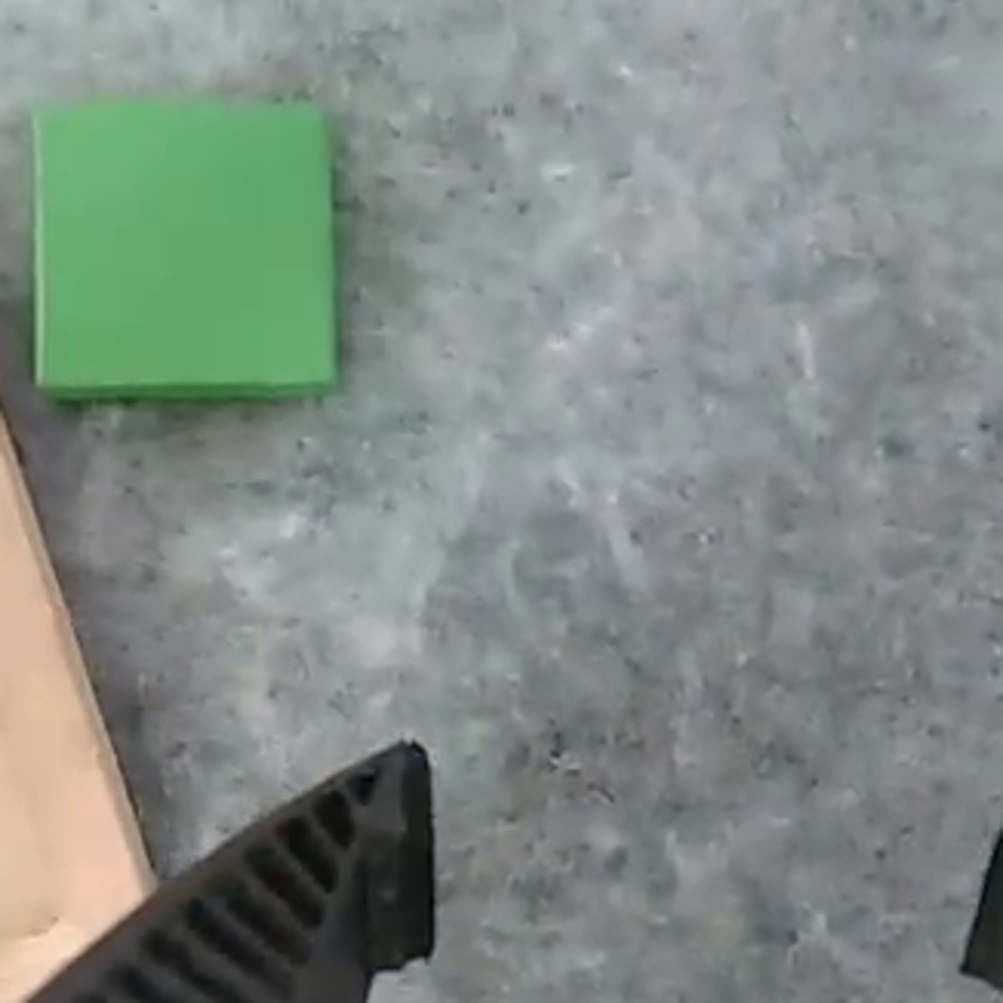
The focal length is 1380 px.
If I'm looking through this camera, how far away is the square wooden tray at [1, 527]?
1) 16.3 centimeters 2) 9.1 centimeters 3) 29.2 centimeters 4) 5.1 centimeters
1

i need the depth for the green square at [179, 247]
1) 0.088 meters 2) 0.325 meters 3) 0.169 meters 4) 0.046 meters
3

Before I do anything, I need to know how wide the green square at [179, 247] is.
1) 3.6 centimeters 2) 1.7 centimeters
1

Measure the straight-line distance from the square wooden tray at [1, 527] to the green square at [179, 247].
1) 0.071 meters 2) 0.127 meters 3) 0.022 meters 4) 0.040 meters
4

